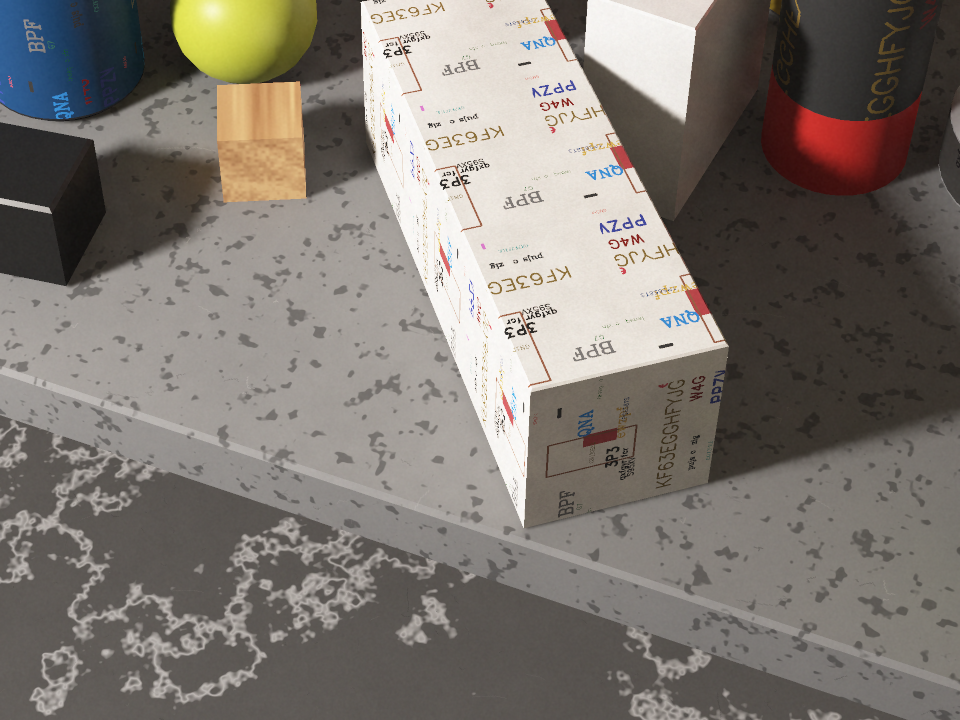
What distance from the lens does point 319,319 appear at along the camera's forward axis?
776 mm

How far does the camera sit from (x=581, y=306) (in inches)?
26.82

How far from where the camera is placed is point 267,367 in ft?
2.49

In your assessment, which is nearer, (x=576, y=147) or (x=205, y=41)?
(x=576, y=147)

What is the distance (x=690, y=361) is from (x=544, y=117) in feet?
0.40

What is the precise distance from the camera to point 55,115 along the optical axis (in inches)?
33.06

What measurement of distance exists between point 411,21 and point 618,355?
0.599 ft

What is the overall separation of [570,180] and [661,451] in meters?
0.10

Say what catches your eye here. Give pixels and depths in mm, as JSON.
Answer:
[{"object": "box", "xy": [541, 255], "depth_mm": 697}]

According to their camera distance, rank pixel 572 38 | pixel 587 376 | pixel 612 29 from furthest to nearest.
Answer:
pixel 572 38
pixel 612 29
pixel 587 376

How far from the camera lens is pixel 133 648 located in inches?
69.23

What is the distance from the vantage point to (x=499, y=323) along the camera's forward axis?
67.8cm

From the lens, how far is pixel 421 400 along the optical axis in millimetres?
750

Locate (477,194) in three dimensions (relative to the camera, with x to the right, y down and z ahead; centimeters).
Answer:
(-0.1, -5.8, 71.6)

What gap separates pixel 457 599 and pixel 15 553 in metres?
0.40

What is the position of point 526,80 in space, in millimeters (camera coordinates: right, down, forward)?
(17, -103, 756)

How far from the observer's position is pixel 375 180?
82.7 centimetres

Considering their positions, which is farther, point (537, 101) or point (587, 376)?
point (537, 101)
